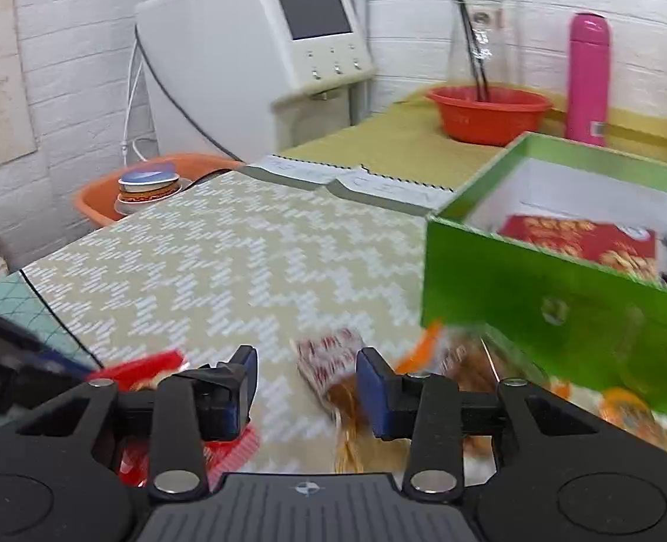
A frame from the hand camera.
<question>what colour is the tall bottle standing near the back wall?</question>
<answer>The tall bottle is pink.</answer>
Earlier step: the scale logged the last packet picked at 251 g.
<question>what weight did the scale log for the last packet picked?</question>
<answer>The scale logged 251 g for the last packet picked.</answer>
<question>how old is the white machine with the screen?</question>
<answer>I can't tell the machine's age from a photo.</answer>
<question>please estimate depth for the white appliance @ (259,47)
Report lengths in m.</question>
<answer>0.617 m</answer>
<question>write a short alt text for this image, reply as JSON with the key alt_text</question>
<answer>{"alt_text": "View past a dark gripper at small wrapped packets and an open box on a patterned tabletop, with a white machine behind."}</answer>
